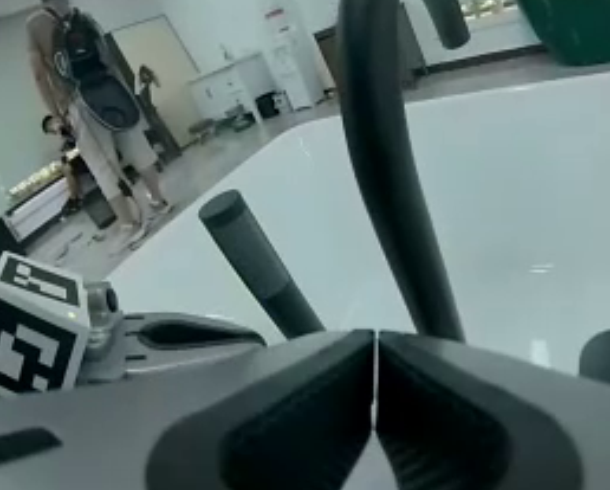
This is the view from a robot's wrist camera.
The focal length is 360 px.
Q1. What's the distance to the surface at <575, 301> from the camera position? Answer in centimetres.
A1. Approximately 71.1 centimetres.

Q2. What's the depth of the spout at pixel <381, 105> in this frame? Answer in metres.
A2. I'd say 0.116 metres.

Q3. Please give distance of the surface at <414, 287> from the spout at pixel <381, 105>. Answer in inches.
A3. Around 3.3 inches.

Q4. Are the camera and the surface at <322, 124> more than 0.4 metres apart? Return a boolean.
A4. True

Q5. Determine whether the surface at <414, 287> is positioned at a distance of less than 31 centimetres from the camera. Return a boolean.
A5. True

